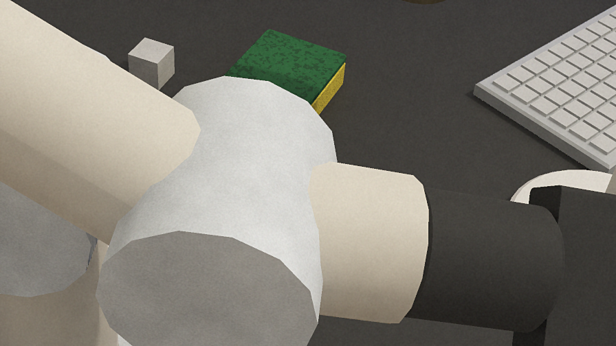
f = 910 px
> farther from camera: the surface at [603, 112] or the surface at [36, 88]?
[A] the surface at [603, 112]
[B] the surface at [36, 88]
A
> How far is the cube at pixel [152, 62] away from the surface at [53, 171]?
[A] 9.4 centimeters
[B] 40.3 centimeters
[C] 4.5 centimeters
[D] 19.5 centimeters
B
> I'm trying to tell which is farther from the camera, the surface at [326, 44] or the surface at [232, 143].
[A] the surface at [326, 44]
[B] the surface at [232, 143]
A
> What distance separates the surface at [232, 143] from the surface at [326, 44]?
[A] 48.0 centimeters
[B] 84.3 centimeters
A
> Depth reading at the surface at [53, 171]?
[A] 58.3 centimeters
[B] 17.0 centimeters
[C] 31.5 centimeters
C
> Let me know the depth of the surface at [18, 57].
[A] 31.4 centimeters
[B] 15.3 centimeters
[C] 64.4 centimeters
A
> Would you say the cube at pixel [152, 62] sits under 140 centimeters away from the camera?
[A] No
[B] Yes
B
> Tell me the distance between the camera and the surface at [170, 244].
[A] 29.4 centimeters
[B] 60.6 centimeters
A
